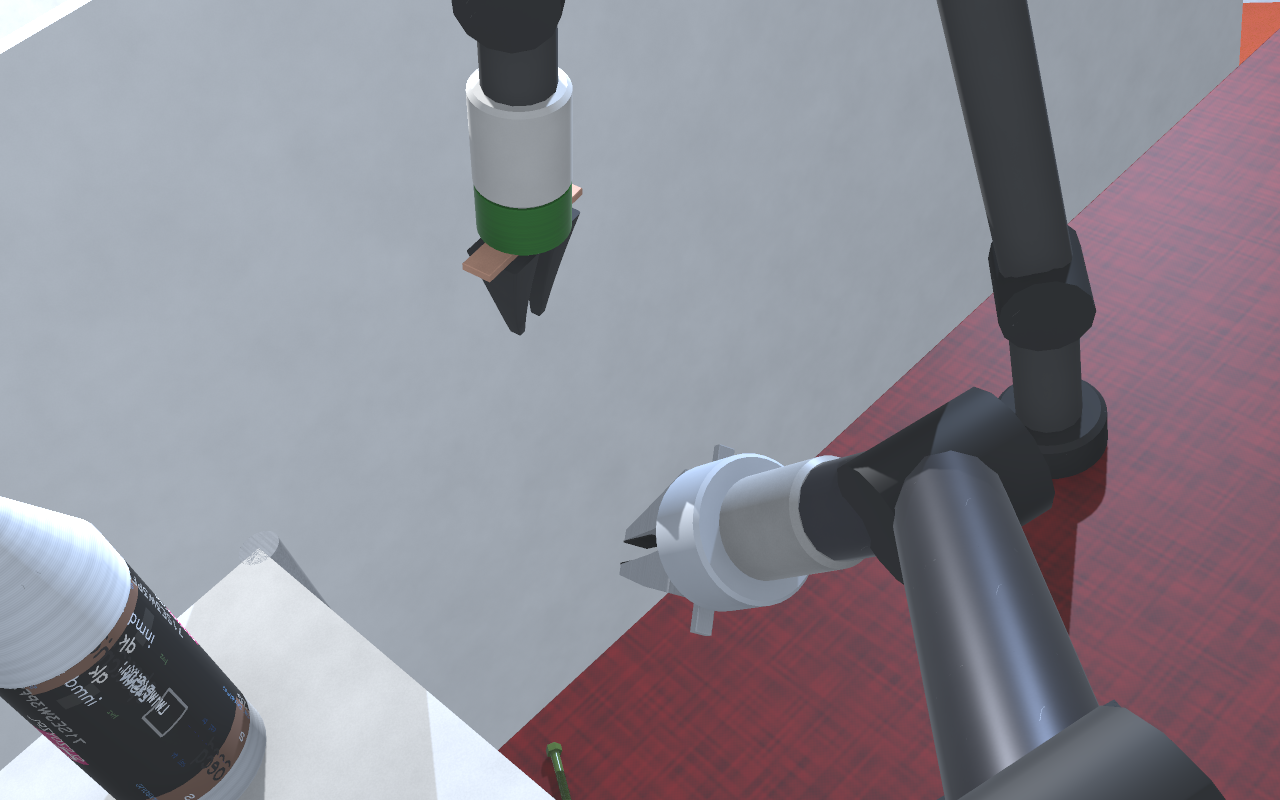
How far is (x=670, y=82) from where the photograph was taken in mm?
1100

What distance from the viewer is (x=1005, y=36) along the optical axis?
2.283ft

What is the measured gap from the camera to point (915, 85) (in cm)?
131.9

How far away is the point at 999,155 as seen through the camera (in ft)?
2.46

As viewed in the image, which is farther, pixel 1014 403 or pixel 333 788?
pixel 1014 403

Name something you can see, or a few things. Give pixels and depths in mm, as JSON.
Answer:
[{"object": "bolt", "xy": [558, 768], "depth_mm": 858}]

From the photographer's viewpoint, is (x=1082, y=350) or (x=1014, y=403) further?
(x=1082, y=350)

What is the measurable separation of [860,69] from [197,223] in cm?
66.4

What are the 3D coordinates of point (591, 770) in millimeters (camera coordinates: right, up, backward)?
(-32, -244, -859)

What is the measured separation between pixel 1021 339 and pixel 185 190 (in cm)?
55.2

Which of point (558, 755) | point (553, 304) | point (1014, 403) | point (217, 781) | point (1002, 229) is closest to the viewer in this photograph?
point (217, 781)

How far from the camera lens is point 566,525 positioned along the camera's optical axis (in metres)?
1.25

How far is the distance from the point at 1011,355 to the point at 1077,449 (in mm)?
82

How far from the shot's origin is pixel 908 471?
53.4cm

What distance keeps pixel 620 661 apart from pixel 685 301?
420 millimetres

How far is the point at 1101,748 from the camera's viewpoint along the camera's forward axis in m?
0.30

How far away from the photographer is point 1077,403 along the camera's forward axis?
0.90m

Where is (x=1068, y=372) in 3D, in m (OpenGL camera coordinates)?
(0.286, 0.018, -0.871)
